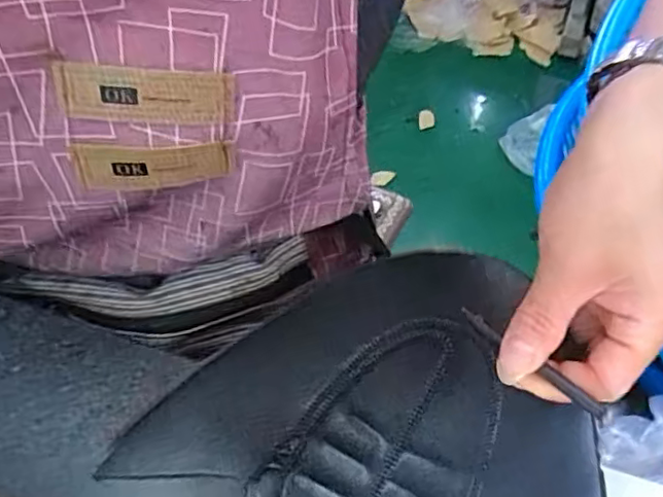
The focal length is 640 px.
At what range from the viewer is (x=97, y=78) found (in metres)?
0.239

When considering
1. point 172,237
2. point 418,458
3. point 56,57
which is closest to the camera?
point 56,57

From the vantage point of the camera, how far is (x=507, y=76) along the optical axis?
1544 millimetres

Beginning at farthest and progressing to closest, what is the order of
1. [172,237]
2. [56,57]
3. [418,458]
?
[172,237] > [418,458] > [56,57]

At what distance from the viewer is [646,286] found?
22.0 centimetres

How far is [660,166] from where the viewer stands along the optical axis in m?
0.227

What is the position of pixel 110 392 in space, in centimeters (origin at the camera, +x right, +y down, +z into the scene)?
(-9.4, 6.3, 29.2)

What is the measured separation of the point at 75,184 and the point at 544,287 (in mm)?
186

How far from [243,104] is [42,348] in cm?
14.9

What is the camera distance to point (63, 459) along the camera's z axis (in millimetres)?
275

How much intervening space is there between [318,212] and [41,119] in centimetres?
12.8

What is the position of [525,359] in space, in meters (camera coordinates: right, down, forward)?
(0.075, 0.043, 0.240)

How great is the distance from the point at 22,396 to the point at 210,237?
0.104m

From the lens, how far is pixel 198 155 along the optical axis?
0.854 ft

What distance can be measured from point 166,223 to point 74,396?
84mm

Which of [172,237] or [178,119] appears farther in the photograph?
[172,237]

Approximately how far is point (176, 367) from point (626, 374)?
0.629 ft

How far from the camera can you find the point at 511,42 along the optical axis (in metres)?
1.591

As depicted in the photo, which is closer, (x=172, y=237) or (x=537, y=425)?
(x=537, y=425)

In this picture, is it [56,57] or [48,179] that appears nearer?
[56,57]

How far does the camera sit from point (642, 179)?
0.225 metres

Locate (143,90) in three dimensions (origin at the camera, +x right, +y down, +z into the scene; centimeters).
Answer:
(-6.6, -5.6, 24.0)

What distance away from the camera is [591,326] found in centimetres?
26.1
